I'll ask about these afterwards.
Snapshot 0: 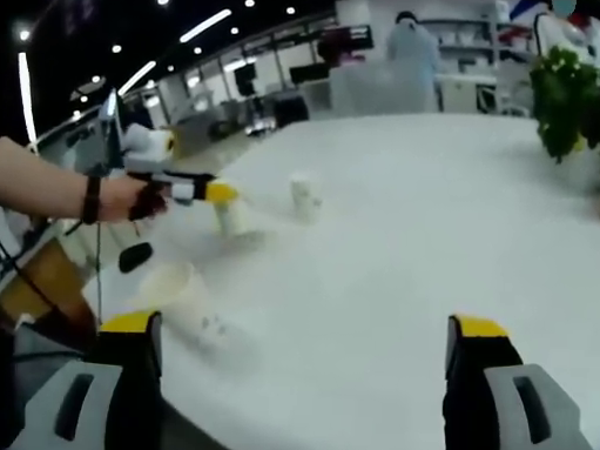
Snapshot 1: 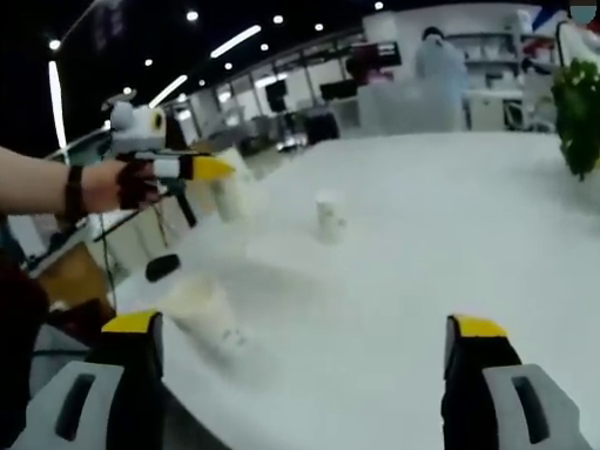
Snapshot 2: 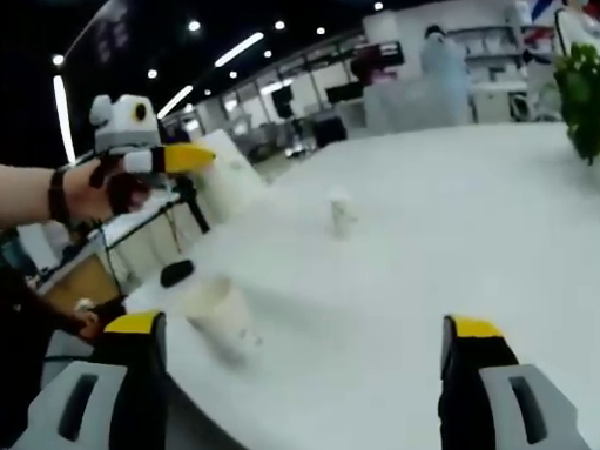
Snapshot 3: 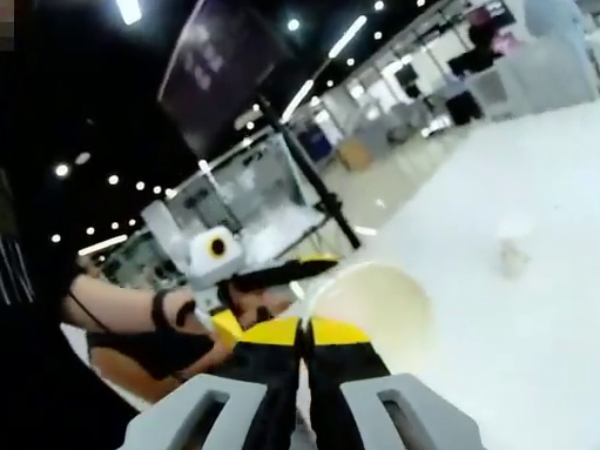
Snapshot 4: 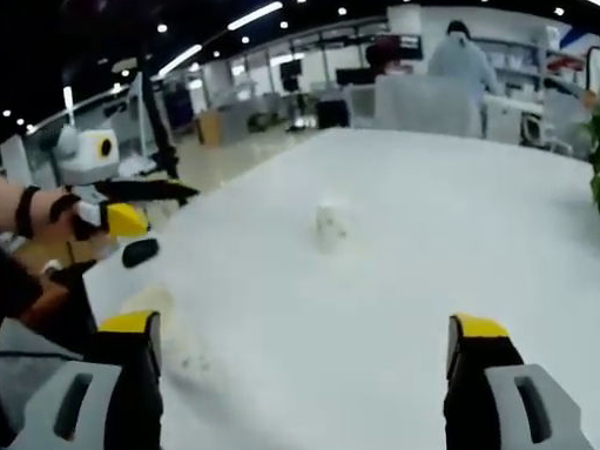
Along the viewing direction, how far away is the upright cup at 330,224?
0.360 m.

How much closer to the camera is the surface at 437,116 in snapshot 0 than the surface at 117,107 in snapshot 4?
3.399 m.

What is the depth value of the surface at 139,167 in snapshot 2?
0.201 m.

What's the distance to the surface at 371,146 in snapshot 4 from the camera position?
0.837 m.

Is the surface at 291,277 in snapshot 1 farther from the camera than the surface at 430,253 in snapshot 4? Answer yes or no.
Yes.

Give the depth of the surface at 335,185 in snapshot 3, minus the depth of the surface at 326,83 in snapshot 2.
0.929 m.

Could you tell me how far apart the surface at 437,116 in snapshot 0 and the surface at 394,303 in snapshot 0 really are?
0.934 m.

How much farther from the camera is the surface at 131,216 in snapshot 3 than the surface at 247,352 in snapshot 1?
4.895 m.

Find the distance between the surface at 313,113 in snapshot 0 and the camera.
2.172 m.

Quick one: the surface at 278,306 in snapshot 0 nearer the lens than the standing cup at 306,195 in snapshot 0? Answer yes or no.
Yes.

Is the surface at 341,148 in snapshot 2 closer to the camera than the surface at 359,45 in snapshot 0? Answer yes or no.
Yes.

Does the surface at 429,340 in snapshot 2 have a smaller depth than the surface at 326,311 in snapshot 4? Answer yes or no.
Yes.

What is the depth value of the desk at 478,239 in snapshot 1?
0.337 m.

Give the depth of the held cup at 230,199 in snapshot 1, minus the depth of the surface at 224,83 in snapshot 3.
-0.294 m.

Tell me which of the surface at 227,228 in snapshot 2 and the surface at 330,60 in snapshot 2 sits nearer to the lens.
The surface at 227,228 in snapshot 2.

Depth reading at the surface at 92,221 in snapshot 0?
0.273 m.

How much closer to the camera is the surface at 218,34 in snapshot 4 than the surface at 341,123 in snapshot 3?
1.534 m.

